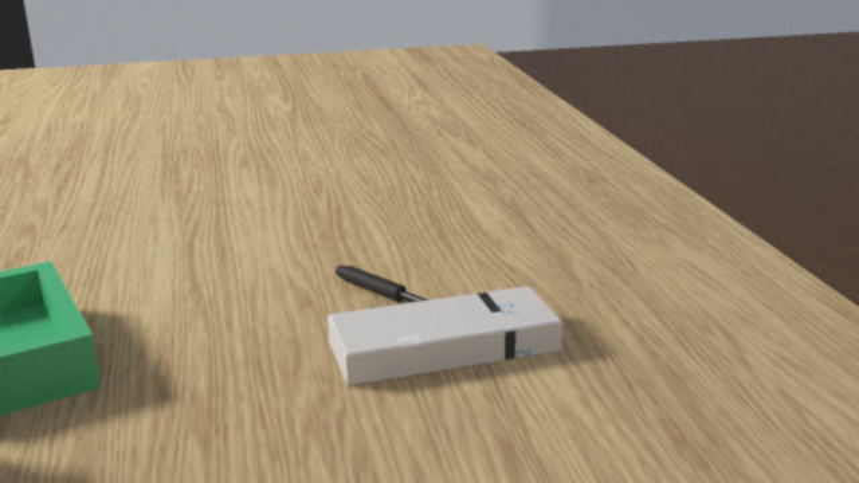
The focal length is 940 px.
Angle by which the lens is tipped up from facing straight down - 67°
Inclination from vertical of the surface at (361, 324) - 90°
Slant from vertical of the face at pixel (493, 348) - 0°
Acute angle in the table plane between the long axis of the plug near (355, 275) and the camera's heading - 49°
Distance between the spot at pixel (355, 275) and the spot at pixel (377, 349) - 3.3 inches
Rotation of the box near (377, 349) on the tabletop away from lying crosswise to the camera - 17°
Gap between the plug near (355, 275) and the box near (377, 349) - 0.5 inches
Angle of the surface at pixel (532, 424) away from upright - 90°
